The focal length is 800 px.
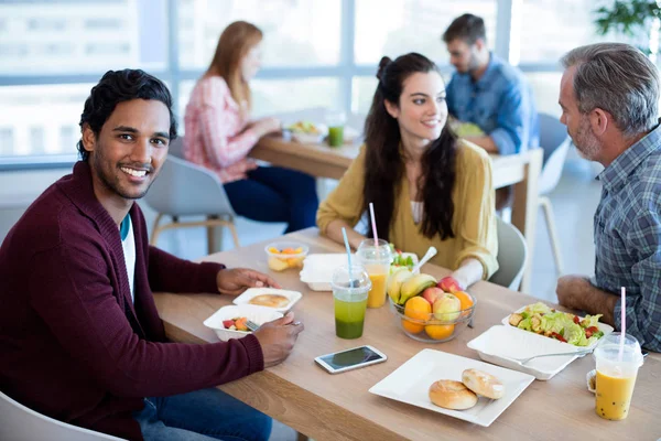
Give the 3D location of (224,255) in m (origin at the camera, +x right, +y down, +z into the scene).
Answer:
(-0.30, 0.10, 2.23)

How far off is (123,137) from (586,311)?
110 cm

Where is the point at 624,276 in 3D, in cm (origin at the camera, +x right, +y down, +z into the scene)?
(65, 12, 178)

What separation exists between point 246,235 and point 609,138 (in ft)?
10.4

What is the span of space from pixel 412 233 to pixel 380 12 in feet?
11.6

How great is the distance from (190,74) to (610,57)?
12.5ft

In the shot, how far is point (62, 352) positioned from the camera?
1.56m

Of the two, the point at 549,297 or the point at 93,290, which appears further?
the point at 549,297

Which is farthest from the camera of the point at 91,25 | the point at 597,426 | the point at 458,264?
the point at 91,25

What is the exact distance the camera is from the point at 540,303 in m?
1.80

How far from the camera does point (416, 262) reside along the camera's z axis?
6.93ft

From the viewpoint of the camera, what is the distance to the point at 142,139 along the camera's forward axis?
66.7 inches

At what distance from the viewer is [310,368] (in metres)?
1.59

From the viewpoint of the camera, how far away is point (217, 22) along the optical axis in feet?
17.3

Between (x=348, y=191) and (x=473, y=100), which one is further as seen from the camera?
(x=473, y=100)

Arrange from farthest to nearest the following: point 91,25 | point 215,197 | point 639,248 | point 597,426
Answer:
point 91,25 > point 215,197 > point 639,248 > point 597,426

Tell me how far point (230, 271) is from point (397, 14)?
4.13 metres

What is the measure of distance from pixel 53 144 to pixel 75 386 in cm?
401

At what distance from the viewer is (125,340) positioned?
153cm

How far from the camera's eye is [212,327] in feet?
5.66

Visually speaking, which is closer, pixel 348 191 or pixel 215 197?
pixel 348 191

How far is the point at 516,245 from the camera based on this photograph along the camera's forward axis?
91.7 inches

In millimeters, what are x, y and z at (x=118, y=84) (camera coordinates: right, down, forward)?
(-446, -286, 1681)
